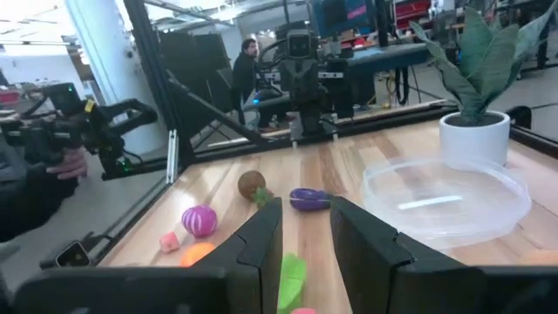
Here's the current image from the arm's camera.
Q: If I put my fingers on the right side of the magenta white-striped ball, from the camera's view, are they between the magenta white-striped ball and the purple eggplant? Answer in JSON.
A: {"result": "yes"}
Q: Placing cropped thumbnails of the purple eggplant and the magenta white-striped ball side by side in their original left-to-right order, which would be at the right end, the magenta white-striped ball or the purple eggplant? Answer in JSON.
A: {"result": "the purple eggplant"}
